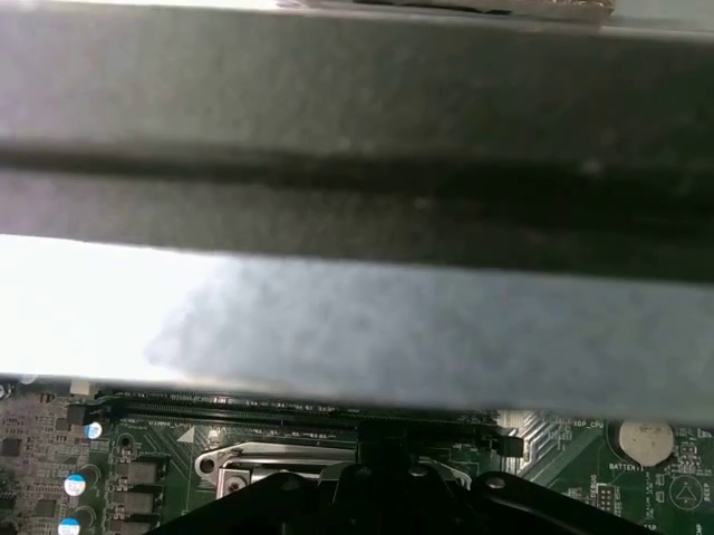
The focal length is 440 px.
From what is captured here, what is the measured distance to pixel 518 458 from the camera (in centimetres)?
16.2

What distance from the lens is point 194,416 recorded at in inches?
6.51

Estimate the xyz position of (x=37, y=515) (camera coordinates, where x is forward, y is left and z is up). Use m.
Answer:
(0.161, 0.117, -0.090)

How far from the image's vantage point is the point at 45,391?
0.543 feet

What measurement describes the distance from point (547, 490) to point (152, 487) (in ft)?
0.45

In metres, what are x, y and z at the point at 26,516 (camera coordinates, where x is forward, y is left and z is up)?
(0.162, 0.121, -0.090)

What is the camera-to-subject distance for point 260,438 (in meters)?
0.16

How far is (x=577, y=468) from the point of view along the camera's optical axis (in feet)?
0.54

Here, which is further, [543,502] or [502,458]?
[502,458]

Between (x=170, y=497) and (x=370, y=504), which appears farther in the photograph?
(x=170, y=497)

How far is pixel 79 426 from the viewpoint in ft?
0.54

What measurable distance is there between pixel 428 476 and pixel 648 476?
0.362 ft

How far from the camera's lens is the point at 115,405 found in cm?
16.1

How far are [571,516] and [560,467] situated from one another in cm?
8.2

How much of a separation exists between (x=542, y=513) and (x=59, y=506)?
0.17 m

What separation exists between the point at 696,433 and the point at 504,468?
7.5cm

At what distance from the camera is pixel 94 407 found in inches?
6.06

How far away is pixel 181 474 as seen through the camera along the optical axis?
163 mm

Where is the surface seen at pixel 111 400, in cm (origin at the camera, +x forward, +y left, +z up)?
(15.9, 8.8, -4.6)
